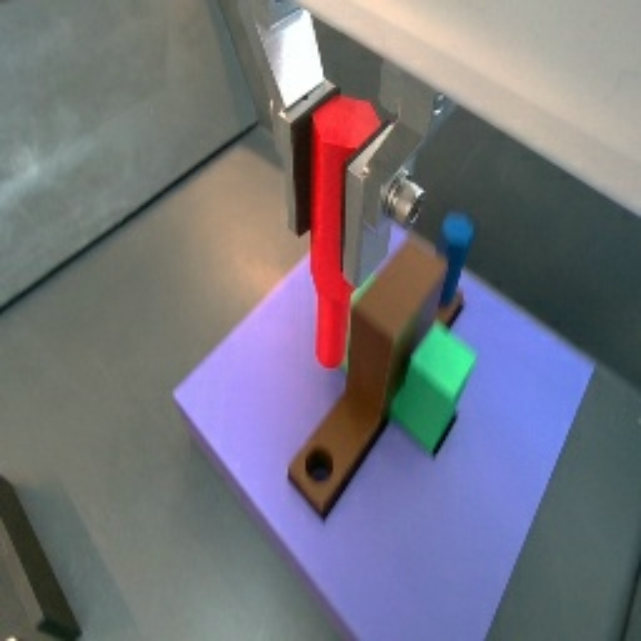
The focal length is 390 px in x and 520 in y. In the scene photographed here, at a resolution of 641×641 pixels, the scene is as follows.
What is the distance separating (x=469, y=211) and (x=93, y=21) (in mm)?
458

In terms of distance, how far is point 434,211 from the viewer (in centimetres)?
43.1

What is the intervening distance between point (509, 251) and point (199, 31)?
0.441m

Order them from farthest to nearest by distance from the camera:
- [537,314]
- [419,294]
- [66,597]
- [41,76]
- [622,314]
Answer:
[41,76], [537,314], [622,314], [66,597], [419,294]

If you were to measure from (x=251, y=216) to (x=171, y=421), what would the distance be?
209 mm

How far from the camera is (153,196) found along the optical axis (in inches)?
18.77

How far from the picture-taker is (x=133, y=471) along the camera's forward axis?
316 millimetres

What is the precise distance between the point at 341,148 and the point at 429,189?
33.7cm

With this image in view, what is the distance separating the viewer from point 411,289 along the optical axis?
0.231 metres

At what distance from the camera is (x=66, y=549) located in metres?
0.288

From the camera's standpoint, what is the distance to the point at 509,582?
0.276m

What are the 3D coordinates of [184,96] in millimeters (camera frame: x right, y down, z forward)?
(-167, -218, 503)

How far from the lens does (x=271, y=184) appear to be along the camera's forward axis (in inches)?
19.41

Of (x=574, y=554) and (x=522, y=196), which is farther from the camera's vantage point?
(x=522, y=196)

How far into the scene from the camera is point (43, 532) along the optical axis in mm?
294

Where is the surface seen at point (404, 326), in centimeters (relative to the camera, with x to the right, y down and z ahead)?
(5.1, 0.3, 21.8)

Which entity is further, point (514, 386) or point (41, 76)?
point (41, 76)

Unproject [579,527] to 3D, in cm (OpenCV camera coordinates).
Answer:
(20.2, 11.8, 29.3)

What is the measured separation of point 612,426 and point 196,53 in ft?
1.837

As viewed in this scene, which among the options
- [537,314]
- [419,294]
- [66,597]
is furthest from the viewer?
[537,314]

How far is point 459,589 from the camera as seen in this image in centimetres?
22.5

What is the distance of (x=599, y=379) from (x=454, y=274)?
18.2cm

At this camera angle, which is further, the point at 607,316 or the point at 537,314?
the point at 537,314
